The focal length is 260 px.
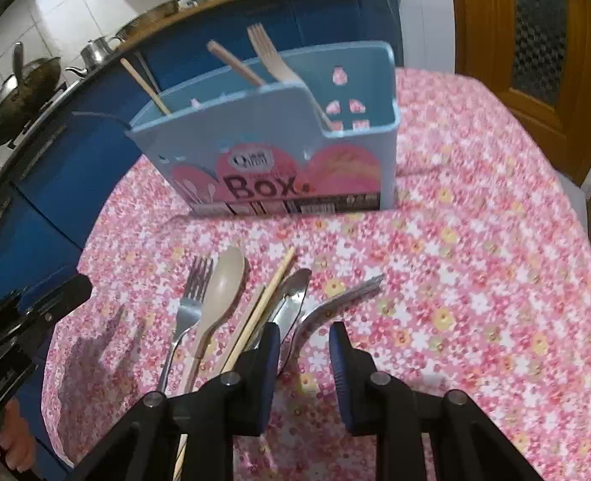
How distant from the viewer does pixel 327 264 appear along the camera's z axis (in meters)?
0.17

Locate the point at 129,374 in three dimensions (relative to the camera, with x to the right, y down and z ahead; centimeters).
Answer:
(-13.3, 10.2, 15.4)

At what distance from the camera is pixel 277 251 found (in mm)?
184

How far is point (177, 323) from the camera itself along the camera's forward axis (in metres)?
0.17

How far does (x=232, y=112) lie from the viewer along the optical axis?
13.0 centimetres

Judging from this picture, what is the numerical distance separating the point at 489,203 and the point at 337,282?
143 mm

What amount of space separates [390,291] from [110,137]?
601mm

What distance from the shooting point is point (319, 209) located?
19.9 centimetres

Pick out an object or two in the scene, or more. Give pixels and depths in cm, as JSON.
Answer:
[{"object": "blue box", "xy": [284, 139], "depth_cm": 14.5}, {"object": "tablecloth", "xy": [450, 267], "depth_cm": 14.3}, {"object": "beige fork", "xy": [270, 60], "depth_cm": 13.8}]

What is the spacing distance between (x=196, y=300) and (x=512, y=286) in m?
0.22

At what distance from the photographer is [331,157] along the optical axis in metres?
0.15

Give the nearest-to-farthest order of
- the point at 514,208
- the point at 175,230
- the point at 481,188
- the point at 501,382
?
the point at 501,382 → the point at 514,208 → the point at 481,188 → the point at 175,230

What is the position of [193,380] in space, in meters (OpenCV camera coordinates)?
(-0.068, 0.090, 0.143)

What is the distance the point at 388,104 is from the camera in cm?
15.1

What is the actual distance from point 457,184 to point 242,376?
213mm

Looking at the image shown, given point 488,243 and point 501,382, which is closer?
point 501,382

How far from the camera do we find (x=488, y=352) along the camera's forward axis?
10.7 cm
